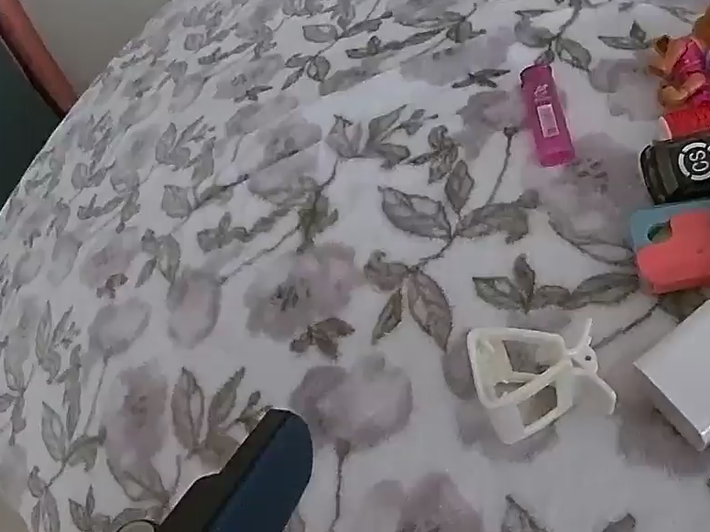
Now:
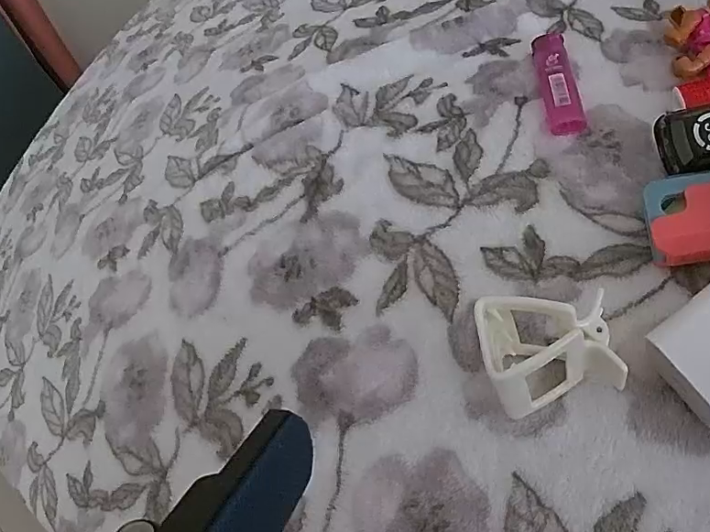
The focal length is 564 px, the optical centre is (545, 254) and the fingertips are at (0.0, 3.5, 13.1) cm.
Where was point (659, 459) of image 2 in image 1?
[648, 481]
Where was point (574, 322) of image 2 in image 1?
[564, 351]
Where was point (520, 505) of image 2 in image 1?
[514, 528]
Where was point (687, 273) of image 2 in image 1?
[673, 300]
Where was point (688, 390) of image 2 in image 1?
[675, 414]
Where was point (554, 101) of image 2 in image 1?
[543, 132]
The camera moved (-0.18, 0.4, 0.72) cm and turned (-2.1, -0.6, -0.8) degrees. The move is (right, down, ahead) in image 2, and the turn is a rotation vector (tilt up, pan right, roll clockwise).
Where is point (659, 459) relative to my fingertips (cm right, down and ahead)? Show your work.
Same point in image 1: (648, 481)
Lens distortion: too large to triangulate
Estimated depth ≈ 20.1 cm
Right of the camera ≈ 4.3 cm
Down from the camera ≈ 7.8 cm
From the fingertips = (right, down, depth) − fingertips = (4.3, 7.8, 20.1) − (0.0, 3.5, 13.1) = (4.3, 4.3, 7.0) cm
Between the fingers? no
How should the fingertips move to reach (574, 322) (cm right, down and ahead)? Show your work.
Same point in image 1: (564, 351)
Lens distortion: small
Without the rotation = (564, 351) rotated by (2.1, 0.6, 0.8) degrees = (569, 330)
Parallax in y = 330 − 322 = 8 px, too small to triangulate
Estimated depth ≈ 23.4 cm
Right of the camera = (x − centre x) × depth / focal length = (574 − 545) × 23.4 / 564 = 1.2 cm
Down from the camera = (y − centre y) × depth / focal length = (322 − 254) × 23.4 / 564 = 2.8 cm
From the fingertips = (right, down, depth) − fingertips = (1.2, 2.8, 23.4) − (0.0, 3.5, 13.1) = (1.2, -0.7, 10.3) cm
Between the fingers? no
